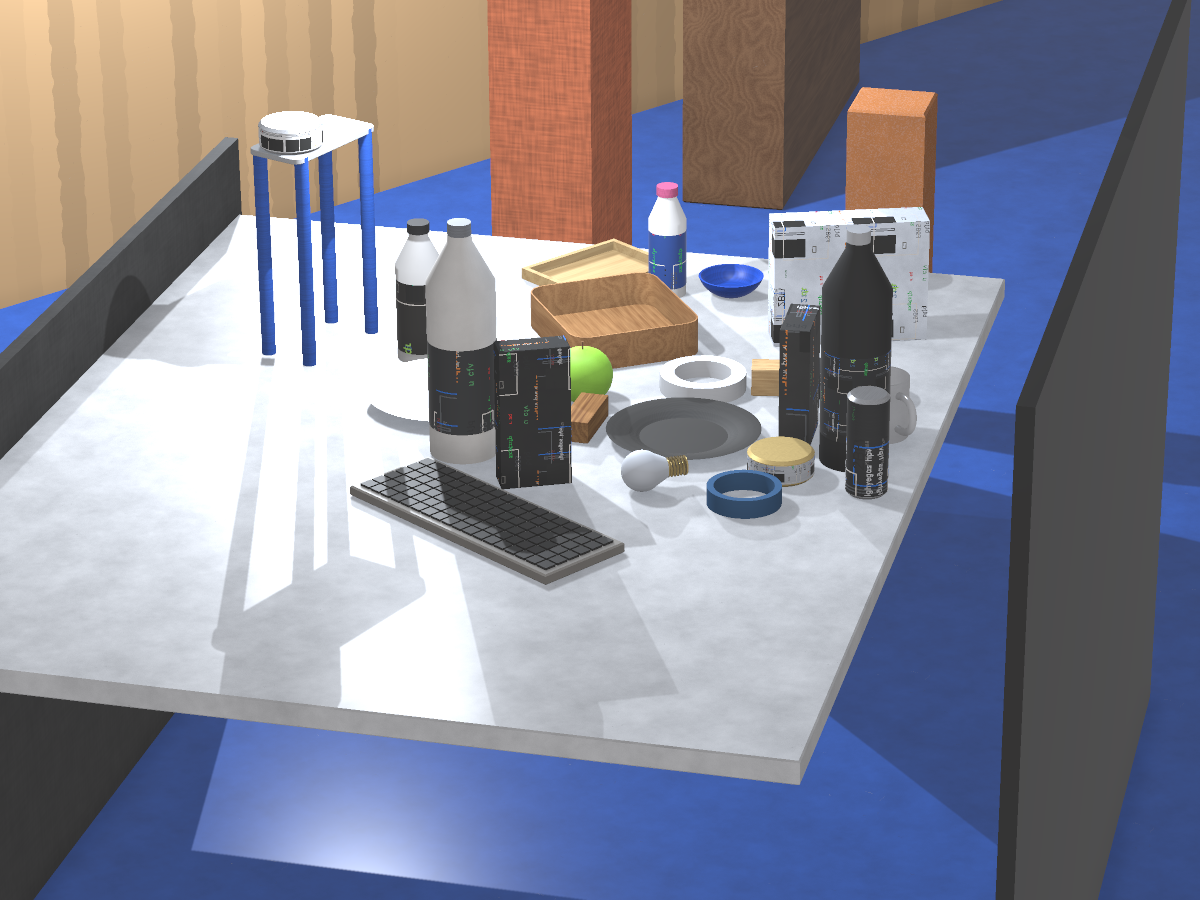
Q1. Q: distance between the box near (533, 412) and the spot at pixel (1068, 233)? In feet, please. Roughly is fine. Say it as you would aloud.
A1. Nine feet

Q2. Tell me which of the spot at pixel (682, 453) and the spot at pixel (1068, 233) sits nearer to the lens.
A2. The spot at pixel (682, 453)

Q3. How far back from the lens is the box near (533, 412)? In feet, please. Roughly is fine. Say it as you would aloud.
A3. Fifteen feet

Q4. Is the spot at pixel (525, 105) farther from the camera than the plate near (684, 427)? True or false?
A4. True

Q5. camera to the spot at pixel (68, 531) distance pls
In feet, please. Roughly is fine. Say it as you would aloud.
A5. Fifteen feet

